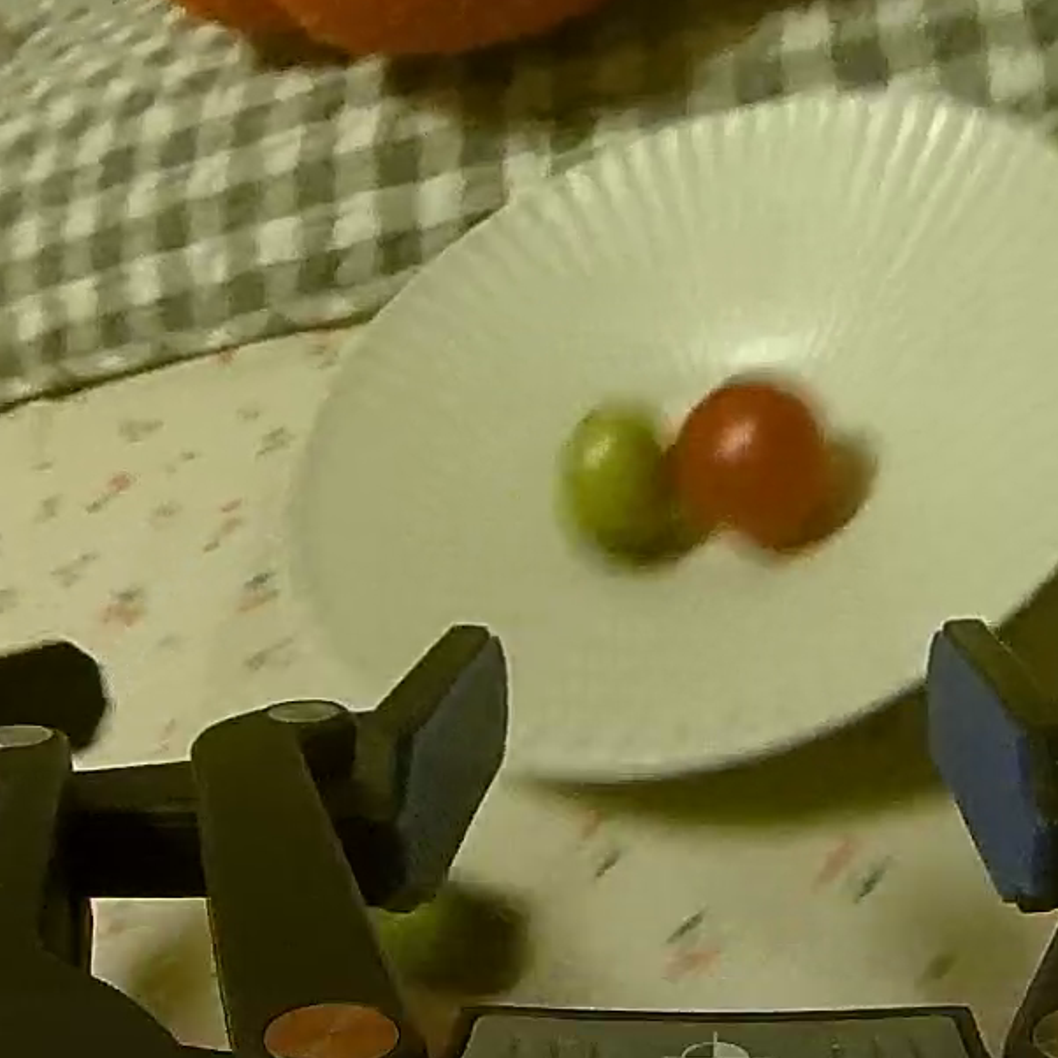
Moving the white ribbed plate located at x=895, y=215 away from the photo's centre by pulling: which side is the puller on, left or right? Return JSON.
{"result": "right"}

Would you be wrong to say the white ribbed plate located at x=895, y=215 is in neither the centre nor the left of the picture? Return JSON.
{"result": "no"}

